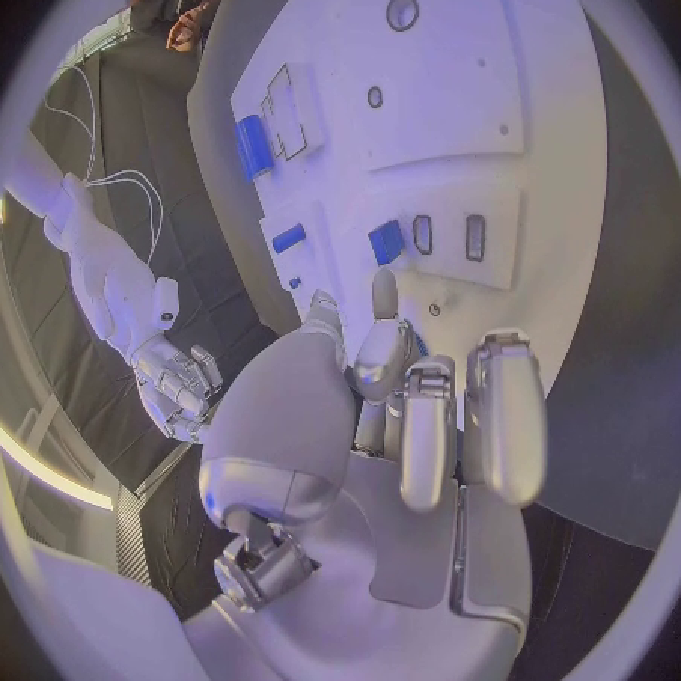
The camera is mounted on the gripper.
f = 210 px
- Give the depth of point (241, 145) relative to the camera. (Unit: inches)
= 7.4
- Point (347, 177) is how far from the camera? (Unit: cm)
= 15.4
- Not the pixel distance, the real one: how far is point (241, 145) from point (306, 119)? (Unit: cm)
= 11.3
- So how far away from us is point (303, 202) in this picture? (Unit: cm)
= 20.6
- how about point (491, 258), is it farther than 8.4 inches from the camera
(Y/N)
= N.
